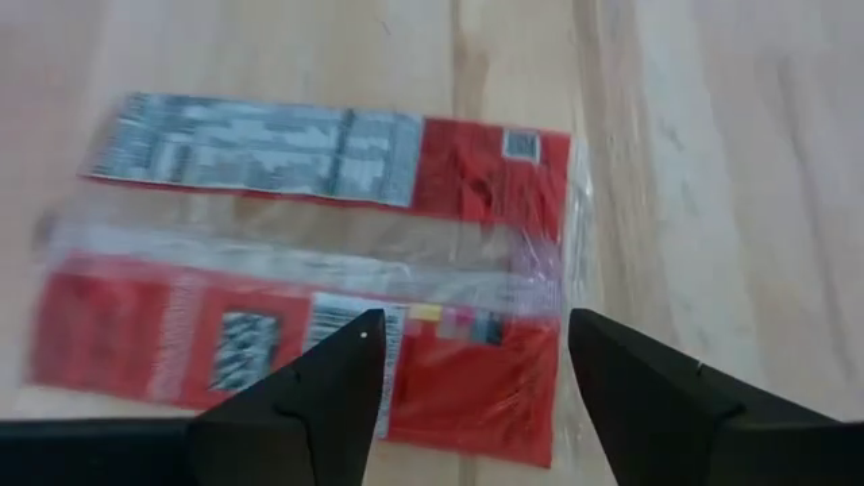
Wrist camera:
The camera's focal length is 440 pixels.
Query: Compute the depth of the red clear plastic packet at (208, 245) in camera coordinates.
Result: ~0.149m
